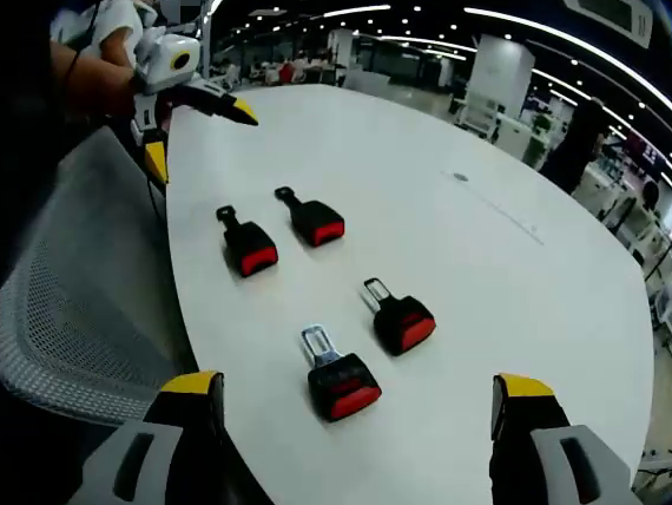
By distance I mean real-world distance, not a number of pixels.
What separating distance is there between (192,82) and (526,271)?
570 millimetres

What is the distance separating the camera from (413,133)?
748mm

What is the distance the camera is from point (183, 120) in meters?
0.78

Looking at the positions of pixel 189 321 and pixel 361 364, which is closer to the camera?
pixel 361 364

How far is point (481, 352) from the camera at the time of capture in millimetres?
228

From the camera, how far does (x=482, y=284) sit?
0.30 metres

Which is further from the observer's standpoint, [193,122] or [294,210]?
[193,122]

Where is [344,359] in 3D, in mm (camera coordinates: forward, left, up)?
(194, -7, -88)

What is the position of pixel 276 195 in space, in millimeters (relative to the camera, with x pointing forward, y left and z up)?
(397, 98, 94)

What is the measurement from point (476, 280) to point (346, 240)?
190mm

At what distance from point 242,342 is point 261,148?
476mm

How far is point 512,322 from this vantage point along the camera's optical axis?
0.843ft

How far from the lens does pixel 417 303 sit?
236 mm

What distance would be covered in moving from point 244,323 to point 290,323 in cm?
4.8

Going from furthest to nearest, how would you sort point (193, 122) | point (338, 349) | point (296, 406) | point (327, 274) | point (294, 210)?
point (193, 122), point (294, 210), point (327, 274), point (338, 349), point (296, 406)

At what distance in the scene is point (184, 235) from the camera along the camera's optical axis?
316 mm

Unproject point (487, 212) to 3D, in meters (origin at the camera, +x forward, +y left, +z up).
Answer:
(0.434, -0.304, 0.081)

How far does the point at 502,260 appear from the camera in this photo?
337 mm

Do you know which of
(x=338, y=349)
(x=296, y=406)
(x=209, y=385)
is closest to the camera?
(x=209, y=385)

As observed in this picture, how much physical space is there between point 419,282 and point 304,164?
337 millimetres

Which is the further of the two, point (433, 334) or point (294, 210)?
point (294, 210)

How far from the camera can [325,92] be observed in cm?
123.2

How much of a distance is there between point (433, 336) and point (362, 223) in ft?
0.63
